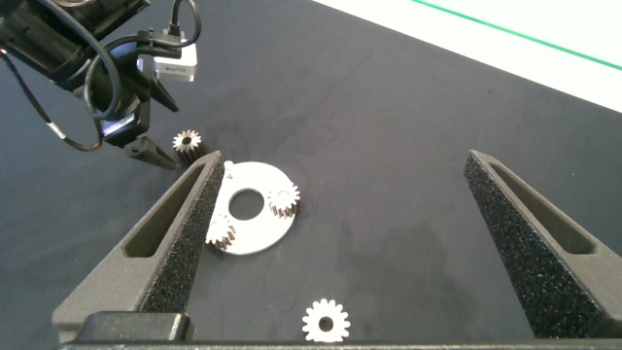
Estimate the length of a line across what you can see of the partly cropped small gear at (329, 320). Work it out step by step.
Real size: about 4.6 cm
Edges: (302, 320), (345, 320)
Apparent size = 345 - 302 = 43 px
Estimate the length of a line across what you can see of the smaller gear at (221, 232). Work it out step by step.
Real size: about 3.8 cm
Edges: (217, 247), (226, 217)
Apparent size = sqrt((226 - 217)^2 + (247 - 217)^2) = 31 px
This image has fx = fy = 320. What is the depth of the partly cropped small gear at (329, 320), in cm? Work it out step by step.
Depth = focal length * real size / apparent size = 320 * 4.6 / 43 = 34.2 cm
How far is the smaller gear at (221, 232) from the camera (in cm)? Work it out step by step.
Depth = focal length * real size / apparent size = 320 * 3.8 / 31 = 39.2 cm
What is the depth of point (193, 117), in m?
0.532
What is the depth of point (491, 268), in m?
0.393
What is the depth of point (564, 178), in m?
0.465
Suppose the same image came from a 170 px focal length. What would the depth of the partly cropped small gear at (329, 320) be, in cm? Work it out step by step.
Depth = focal length * real size / apparent size = 170 * 4.6 / 43 = 18.2 cm
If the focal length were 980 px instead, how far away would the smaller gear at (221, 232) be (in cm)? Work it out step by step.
Depth = focal length * real size / apparent size = 980 * 3.8 / 31 = 120.1 cm
